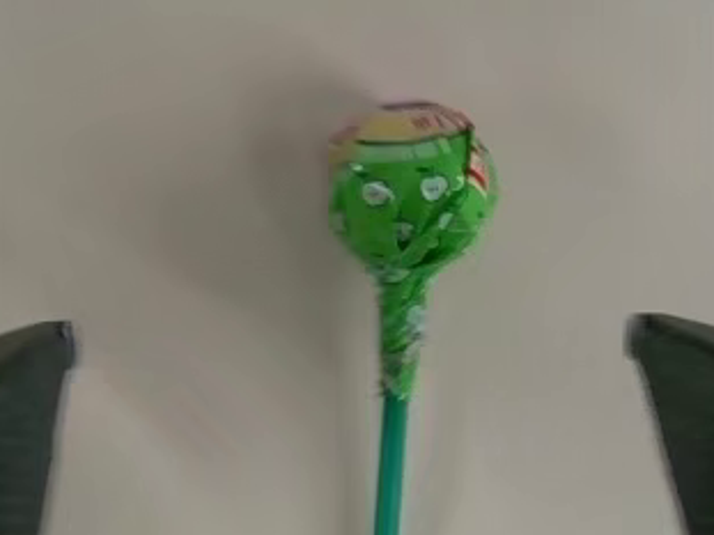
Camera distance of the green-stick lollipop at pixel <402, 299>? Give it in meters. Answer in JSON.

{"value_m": 0.127}

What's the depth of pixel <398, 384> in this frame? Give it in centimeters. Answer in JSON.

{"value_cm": 13.1}

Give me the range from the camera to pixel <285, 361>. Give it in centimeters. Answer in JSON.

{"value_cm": 13.9}

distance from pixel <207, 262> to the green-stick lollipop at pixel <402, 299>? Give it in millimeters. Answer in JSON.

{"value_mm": 32}

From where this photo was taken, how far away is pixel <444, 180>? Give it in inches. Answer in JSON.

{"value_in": 4.8}

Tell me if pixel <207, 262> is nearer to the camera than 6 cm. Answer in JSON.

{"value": false}

